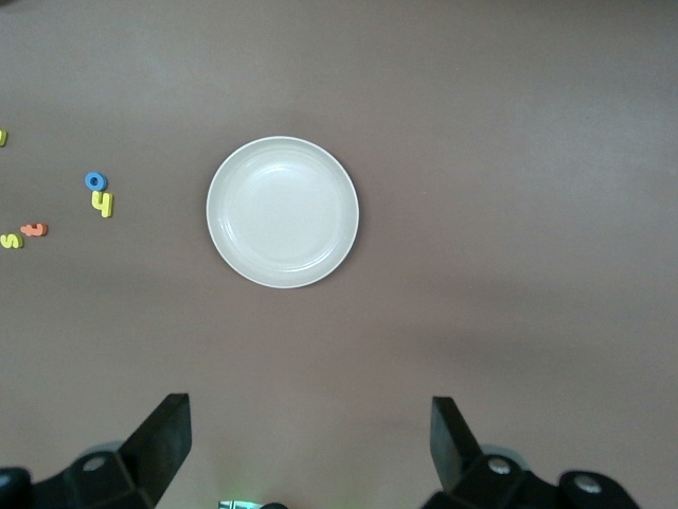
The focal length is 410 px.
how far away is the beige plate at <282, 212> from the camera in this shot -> 55.5 cm
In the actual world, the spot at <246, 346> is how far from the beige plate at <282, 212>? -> 20.8 cm
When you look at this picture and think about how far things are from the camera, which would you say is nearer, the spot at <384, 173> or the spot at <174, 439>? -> The spot at <174, 439>
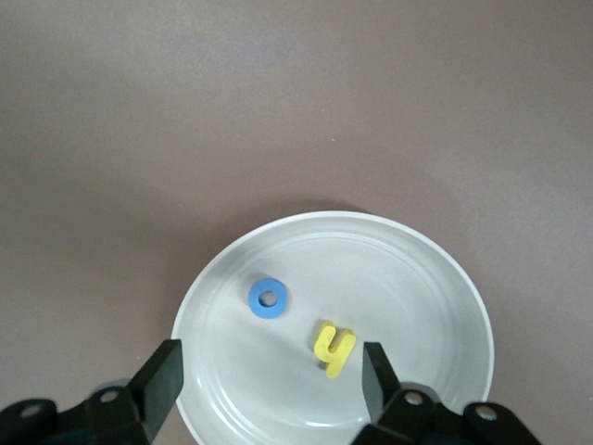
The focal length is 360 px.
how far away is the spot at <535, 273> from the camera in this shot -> 23.6 cm
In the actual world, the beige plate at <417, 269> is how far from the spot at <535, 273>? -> 8.4 cm
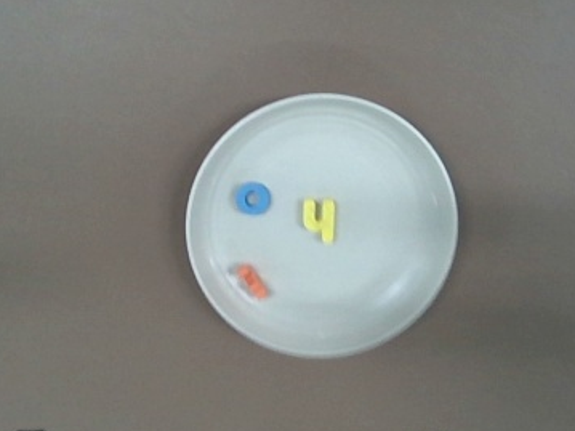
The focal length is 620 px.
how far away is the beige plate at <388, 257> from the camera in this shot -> 48.1 cm
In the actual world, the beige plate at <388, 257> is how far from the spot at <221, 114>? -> 16.7 cm
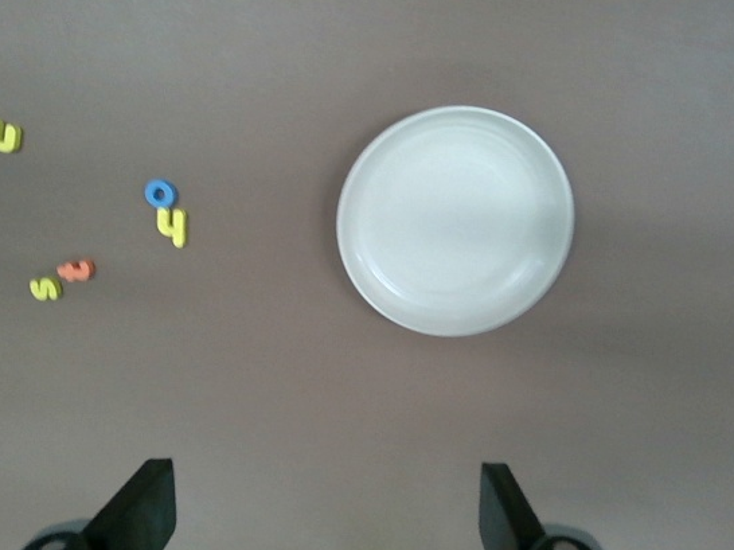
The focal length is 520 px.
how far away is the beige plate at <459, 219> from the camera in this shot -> 46.1 cm
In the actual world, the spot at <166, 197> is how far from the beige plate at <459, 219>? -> 26.0 cm
